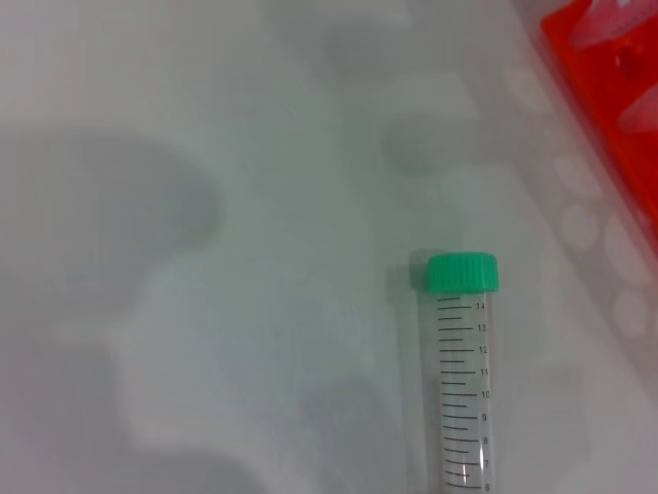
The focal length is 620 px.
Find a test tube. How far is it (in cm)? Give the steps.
Pixel: (463, 280)
Endpoints: (423, 373), (490, 374)
Size in pixels = sqrt((490 - 423)^2 + (374 - 373)^2) = 67 px
Physical size ≈ 1.9 cm
Distance = focal length * physical size / size in pixels = 620 * 1.9 / 67 = 17.6 cm
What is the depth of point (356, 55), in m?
0.191
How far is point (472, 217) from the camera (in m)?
0.198
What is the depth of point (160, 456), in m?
0.148
